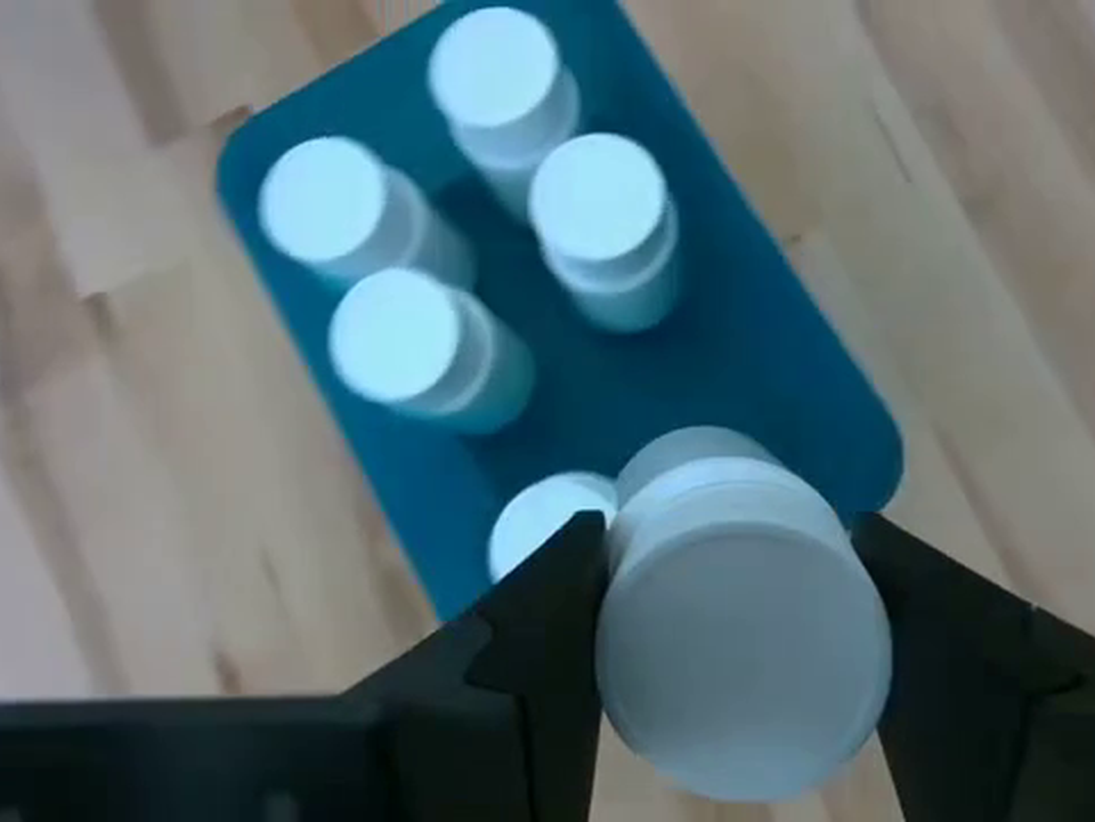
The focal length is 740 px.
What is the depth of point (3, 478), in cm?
27.0
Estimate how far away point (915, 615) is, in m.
0.081
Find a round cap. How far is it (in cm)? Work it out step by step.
Location: (322, 192)
Opposite edges: (261, 200), (386, 200)
Apparent size = 386 - 261 = 125 px
Actual size ≈ 3.5 cm
Depth = focal length * actual size / apparent size = 740 * 3.5 / 125 = 20.7 cm
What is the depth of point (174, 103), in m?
0.284
